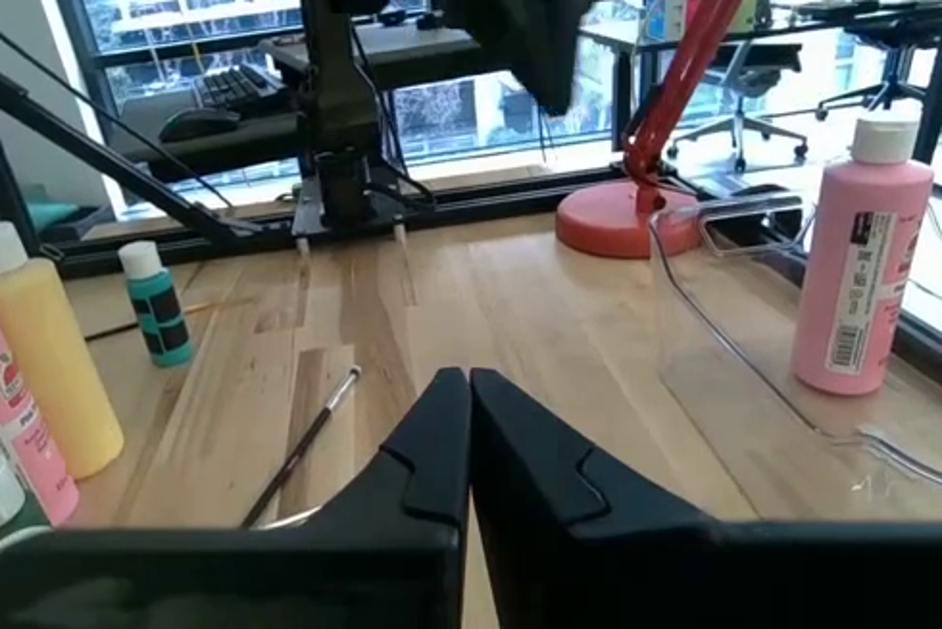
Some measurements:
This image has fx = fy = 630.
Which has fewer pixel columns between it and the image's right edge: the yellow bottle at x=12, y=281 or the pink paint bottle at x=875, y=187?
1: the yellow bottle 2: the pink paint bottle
2
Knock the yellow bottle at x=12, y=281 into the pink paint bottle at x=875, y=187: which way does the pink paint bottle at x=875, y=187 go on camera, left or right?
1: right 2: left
1
